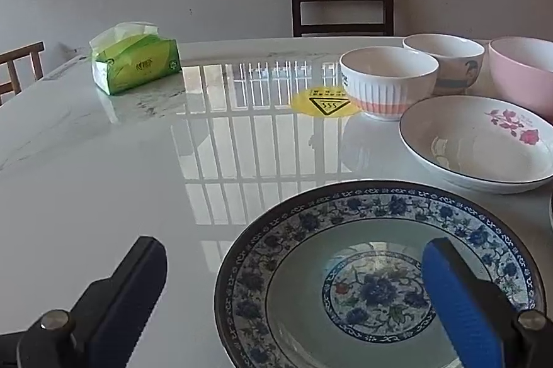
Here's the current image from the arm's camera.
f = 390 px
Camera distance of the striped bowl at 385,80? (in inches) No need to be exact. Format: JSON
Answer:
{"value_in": 15}
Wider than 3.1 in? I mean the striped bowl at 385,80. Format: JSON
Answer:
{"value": true}
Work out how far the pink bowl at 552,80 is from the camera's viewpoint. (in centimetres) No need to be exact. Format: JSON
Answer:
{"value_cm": 33}
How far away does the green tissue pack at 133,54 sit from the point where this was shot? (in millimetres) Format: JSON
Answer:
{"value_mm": 563}
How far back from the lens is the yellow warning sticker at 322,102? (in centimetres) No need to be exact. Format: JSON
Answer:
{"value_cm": 48}
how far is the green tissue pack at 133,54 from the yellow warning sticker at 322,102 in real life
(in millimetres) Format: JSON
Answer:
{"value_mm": 310}
